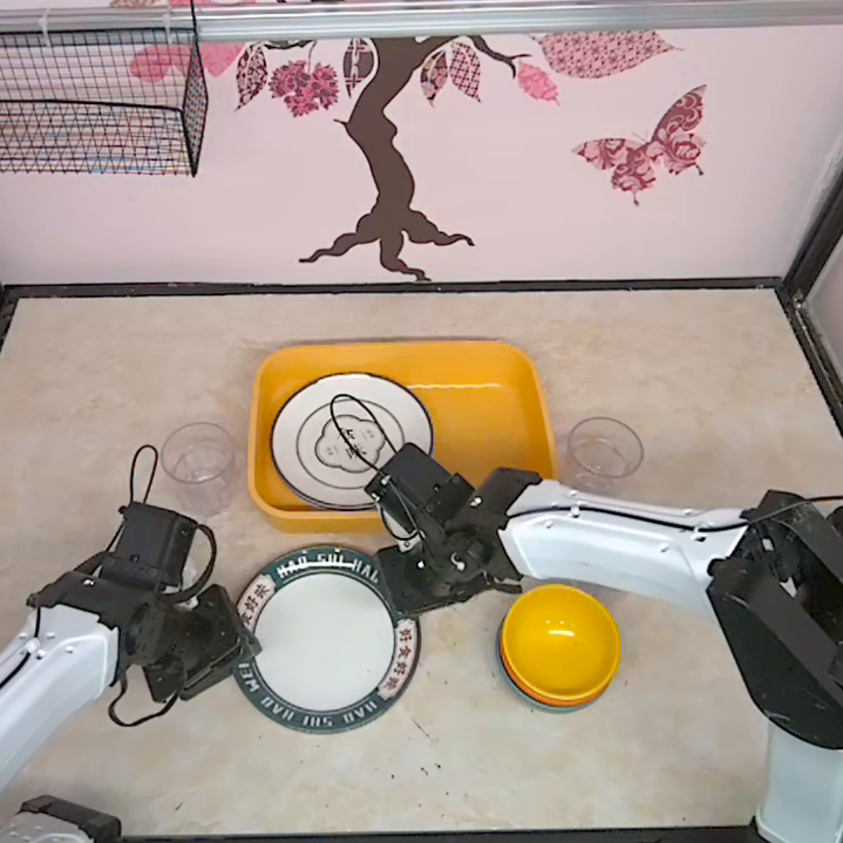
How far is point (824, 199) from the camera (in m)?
1.162
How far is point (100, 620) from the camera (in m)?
0.605
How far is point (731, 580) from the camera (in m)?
0.491
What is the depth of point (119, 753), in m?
0.845
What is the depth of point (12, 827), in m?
0.622
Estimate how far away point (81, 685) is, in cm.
57.8
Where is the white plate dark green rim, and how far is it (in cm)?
(338, 655), 88.5 cm
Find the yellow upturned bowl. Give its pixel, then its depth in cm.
(561, 647), 87.0 cm
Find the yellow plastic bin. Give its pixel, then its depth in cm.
(487, 401), 109.8 cm
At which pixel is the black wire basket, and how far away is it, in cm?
(86, 104), 81.3 cm
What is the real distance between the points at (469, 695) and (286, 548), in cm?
25.5
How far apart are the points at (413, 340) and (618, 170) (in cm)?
36.1
